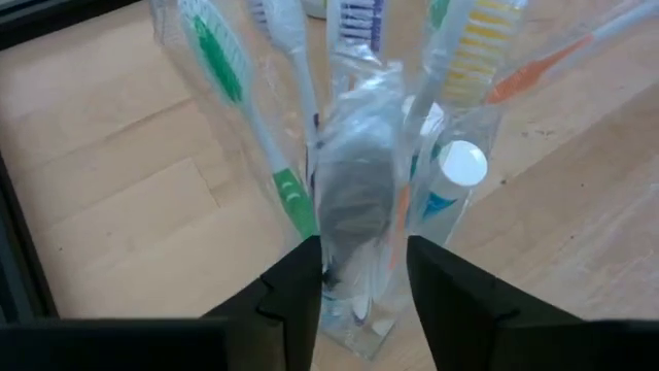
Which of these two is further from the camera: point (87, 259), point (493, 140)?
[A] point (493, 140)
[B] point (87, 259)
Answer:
[A]
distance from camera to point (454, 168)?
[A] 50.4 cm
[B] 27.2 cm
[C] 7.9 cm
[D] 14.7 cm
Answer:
[D]
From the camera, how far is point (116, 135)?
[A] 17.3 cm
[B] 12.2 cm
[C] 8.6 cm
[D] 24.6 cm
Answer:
[D]
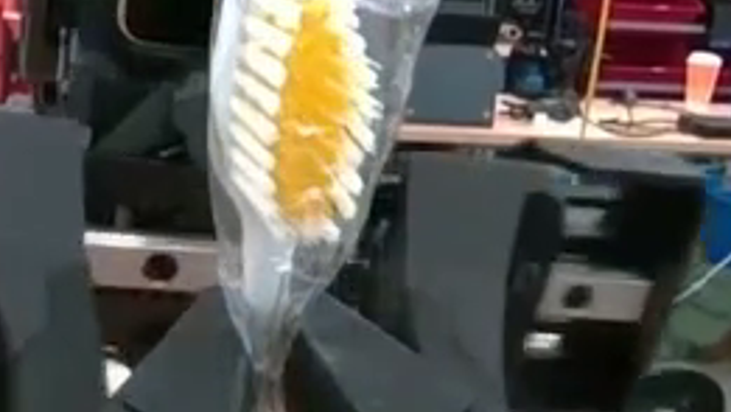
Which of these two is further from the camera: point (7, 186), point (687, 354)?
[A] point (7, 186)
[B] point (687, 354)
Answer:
[B]
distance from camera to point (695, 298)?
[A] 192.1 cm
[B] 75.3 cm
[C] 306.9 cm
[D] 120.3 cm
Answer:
[C]
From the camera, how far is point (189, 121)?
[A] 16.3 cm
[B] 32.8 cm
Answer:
[A]
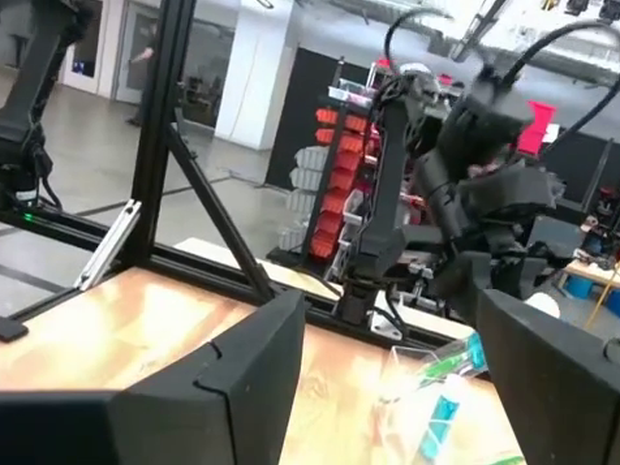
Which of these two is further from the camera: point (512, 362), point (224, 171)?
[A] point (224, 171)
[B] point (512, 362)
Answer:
[A]
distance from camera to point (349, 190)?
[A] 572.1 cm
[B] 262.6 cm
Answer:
[B]
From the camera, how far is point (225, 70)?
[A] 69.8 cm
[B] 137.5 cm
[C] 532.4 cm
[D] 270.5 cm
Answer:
[C]
